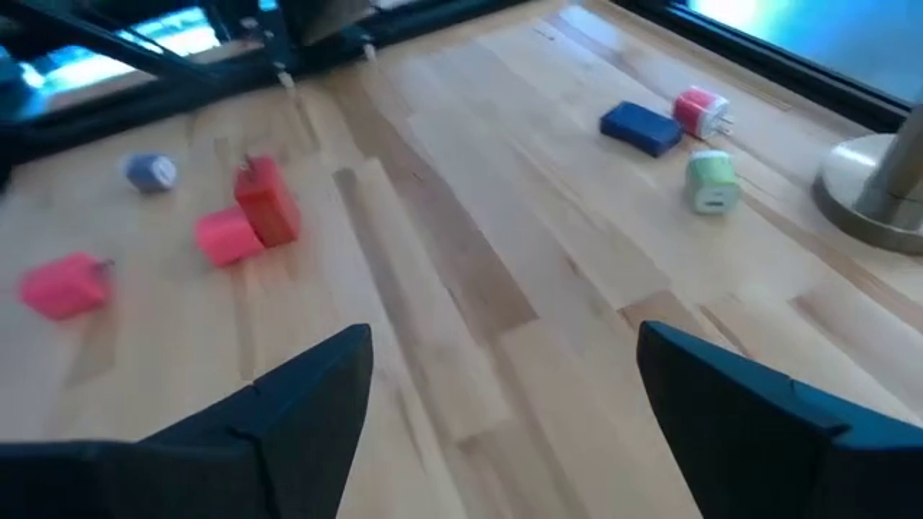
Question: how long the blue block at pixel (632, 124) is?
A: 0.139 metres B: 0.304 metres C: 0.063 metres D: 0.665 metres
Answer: C

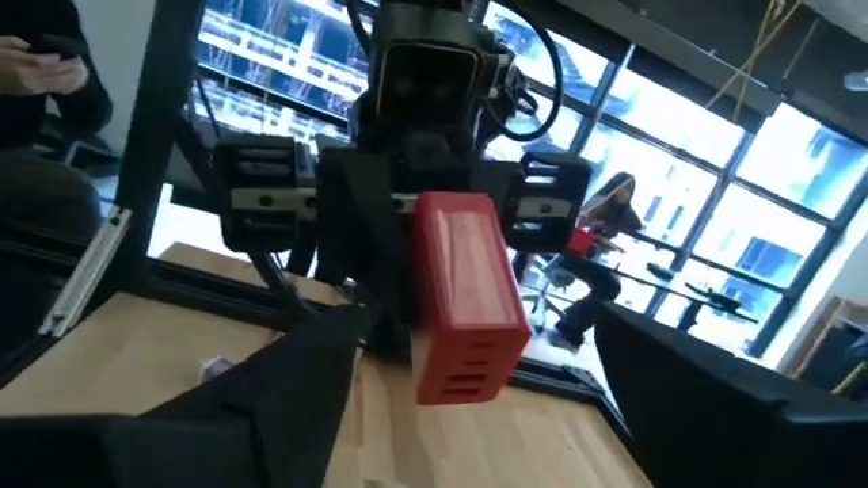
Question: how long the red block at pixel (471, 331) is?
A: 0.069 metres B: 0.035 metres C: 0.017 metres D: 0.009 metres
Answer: A

